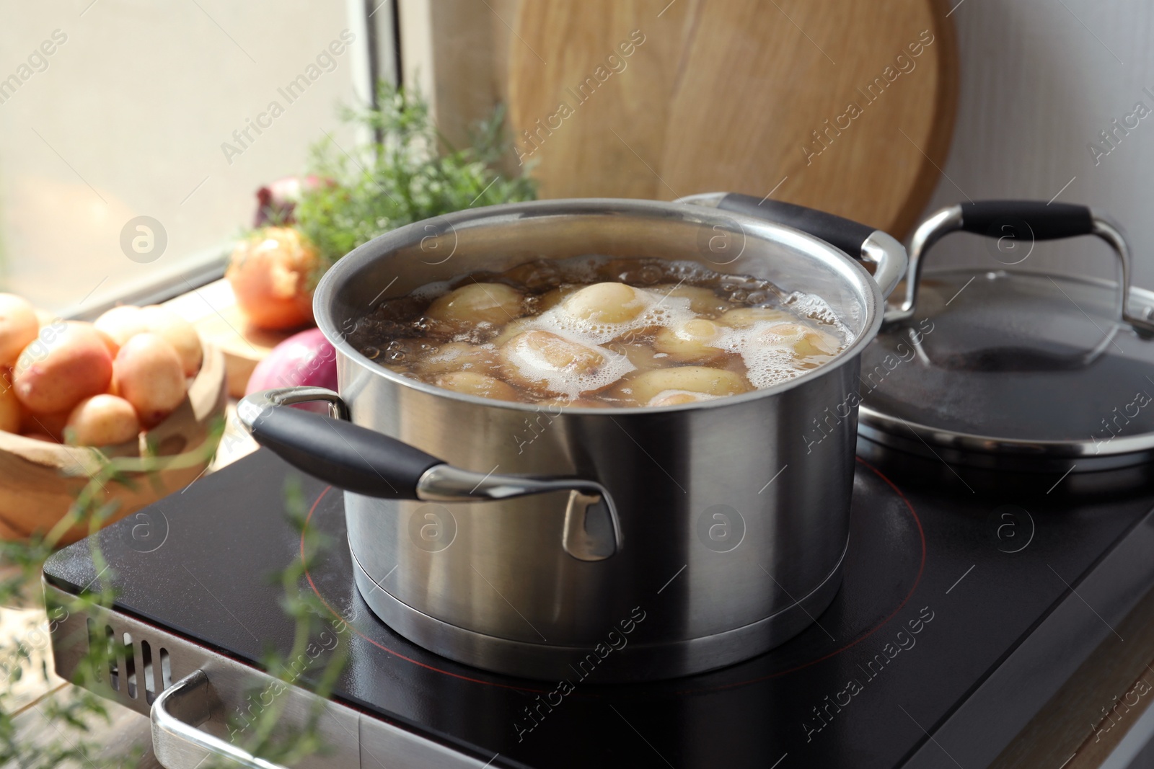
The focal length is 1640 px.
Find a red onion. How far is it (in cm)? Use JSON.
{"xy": [298, 365], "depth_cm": 94.3}
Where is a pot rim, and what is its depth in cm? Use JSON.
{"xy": [604, 207], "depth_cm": 71.1}
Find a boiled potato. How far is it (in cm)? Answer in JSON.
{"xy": [684, 383], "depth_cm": 64.6}
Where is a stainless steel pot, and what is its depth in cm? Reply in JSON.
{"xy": [594, 480], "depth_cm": 57.0}
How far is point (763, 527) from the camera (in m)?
0.60
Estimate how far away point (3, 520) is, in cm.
81.6
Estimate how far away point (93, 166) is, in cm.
111.6
